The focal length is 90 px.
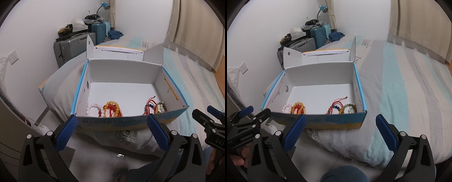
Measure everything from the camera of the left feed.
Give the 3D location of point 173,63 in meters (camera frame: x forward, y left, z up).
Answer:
(0.737, -0.687, 0.323)

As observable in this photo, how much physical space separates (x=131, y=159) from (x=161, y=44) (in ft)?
2.877

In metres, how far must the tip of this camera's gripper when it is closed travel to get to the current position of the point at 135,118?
0.078

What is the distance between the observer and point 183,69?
0.672m

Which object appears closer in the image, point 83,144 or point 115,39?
point 83,144

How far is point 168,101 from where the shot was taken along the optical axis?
306 mm

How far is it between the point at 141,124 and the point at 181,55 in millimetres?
1378

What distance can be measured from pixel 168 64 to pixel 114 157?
3.311 feet

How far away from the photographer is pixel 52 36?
22.68 inches

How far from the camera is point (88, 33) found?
771 mm

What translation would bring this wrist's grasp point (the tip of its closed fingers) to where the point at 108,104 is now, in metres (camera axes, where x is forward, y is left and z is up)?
(0.172, 0.010, -0.008)

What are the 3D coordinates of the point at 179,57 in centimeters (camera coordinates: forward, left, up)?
(86.6, -93.9, 48.3)

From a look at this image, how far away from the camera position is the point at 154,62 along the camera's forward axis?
1.364 feet

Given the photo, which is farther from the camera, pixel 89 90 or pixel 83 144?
pixel 83 144

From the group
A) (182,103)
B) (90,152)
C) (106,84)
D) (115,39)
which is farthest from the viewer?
(115,39)

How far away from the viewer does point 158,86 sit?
38.0 cm

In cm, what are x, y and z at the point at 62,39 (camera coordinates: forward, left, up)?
(59.2, 45.5, 48.1)

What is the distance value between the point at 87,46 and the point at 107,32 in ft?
3.244

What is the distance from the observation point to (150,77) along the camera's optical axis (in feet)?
1.279

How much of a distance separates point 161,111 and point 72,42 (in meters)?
0.801

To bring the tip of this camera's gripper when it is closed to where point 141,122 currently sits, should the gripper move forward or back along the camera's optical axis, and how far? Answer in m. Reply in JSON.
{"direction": "forward", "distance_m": 0.085}

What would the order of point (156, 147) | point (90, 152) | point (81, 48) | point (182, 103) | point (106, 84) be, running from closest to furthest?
point (182, 103) → point (156, 147) → point (106, 84) → point (90, 152) → point (81, 48)

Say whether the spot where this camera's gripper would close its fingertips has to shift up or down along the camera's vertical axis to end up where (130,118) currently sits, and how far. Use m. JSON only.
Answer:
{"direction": "down", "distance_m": 0.024}

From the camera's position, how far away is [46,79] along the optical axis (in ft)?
1.507

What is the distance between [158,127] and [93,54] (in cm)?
54.2

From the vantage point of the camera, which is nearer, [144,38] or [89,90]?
[89,90]

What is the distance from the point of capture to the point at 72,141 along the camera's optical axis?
66.7 centimetres
